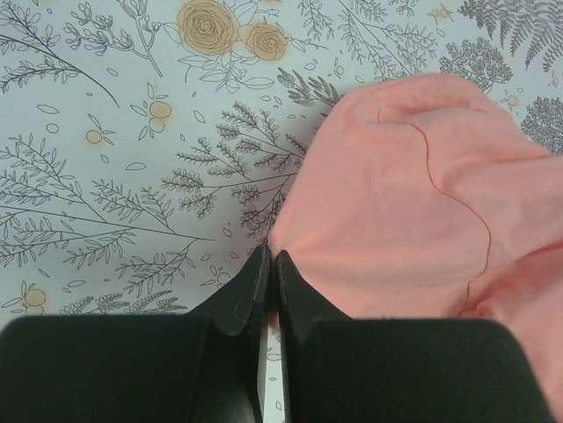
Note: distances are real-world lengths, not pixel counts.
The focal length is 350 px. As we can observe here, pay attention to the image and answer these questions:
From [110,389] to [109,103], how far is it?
21.4 cm

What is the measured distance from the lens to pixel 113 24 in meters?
0.21

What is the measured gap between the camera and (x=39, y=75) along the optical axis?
0.650ft

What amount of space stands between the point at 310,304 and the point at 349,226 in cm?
14.3

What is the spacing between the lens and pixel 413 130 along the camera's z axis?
0.780 feet

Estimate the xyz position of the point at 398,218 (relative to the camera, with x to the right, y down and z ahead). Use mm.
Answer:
(85, 2, 234)

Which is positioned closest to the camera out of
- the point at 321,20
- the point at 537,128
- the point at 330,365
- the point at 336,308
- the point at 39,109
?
the point at 330,365

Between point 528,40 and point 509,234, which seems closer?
point 509,234

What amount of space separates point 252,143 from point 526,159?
0.677 ft

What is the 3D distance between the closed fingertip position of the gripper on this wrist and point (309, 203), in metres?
0.07

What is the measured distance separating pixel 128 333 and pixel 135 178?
194 millimetres

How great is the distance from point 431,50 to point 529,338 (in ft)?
0.76

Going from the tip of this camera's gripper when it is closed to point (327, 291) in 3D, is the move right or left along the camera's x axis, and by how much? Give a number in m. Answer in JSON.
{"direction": "right", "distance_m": 0.034}

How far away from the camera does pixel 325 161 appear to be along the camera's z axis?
21.6 centimetres

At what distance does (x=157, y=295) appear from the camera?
209 mm

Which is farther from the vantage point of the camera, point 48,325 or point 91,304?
point 91,304

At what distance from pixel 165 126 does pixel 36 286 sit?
119 mm

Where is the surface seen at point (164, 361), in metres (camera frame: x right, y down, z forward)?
(-0.010, 0.013, 0.031)

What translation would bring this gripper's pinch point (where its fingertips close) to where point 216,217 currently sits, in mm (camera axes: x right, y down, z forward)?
(-36, -16, 72)

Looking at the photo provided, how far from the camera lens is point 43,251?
194 mm

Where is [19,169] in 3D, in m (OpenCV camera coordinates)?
(-0.144, -0.025, 0.193)

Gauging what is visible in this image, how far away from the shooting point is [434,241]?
23.6 centimetres

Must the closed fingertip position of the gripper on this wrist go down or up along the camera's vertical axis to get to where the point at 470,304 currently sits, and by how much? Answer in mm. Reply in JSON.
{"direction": "down", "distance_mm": 49}

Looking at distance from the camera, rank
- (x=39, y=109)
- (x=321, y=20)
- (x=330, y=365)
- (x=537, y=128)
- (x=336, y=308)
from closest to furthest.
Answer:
(x=330, y=365), (x=336, y=308), (x=39, y=109), (x=321, y=20), (x=537, y=128)

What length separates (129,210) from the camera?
8.17 inches

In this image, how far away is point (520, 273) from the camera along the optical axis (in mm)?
255

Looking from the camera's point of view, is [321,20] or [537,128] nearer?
[321,20]
